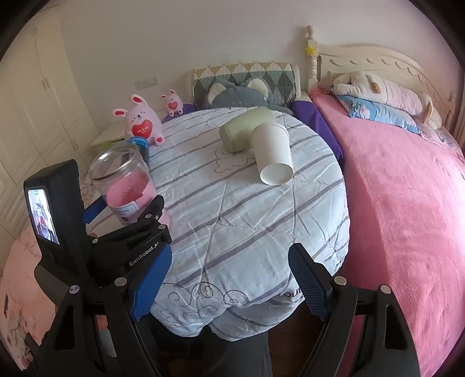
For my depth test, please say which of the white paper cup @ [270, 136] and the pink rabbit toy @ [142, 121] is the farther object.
pink rabbit toy
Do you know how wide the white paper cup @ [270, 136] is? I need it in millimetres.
57
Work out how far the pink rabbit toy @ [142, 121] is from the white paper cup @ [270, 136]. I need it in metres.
0.334
